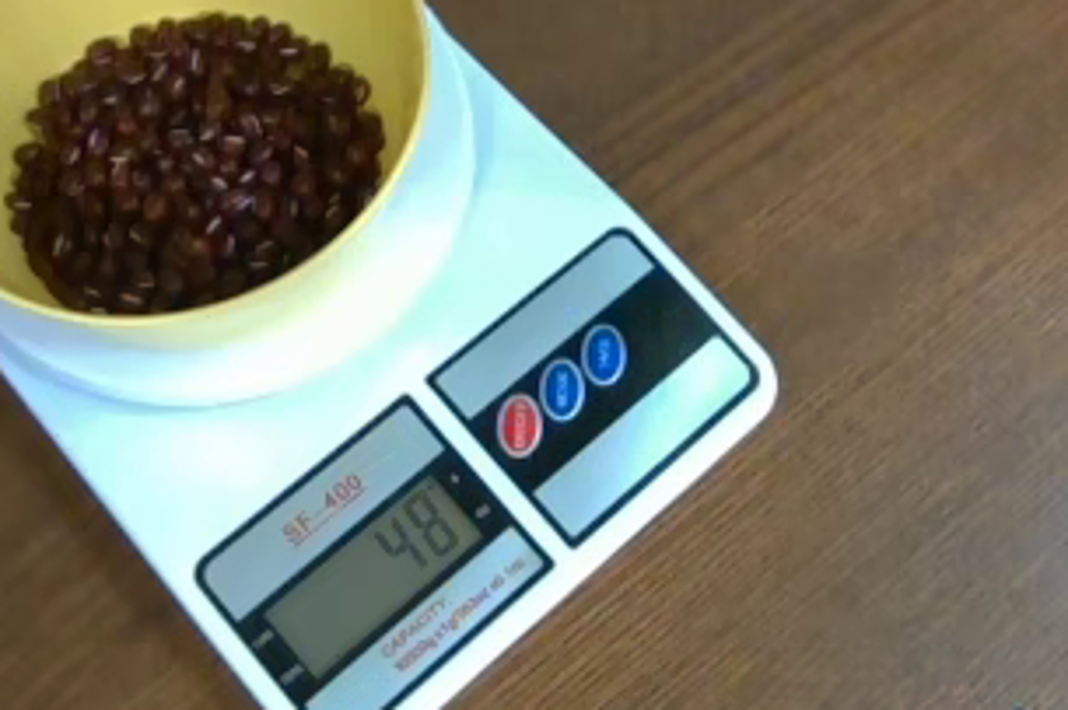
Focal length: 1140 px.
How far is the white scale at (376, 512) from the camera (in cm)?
29.3
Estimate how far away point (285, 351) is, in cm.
27.2
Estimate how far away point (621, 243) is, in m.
0.300
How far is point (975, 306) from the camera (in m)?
0.317
